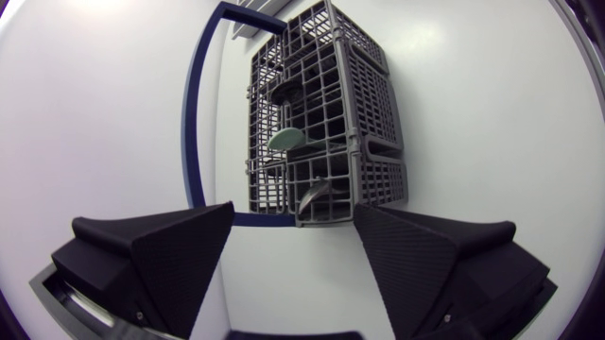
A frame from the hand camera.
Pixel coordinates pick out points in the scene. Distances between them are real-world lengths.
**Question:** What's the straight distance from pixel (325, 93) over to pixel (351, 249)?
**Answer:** Approximately 212 millimeters

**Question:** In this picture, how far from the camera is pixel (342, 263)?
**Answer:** Approximately 274 millimeters

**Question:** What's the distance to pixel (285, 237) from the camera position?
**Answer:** Approximately 375 millimeters

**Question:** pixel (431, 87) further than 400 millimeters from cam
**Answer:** No

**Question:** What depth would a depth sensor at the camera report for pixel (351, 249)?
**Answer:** Approximately 267 millimeters

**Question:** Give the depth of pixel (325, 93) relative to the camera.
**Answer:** Approximately 174 millimeters

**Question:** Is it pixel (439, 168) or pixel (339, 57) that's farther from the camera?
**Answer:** Pixel (439, 168)

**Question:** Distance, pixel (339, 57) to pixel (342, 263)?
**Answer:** Approximately 264 millimeters

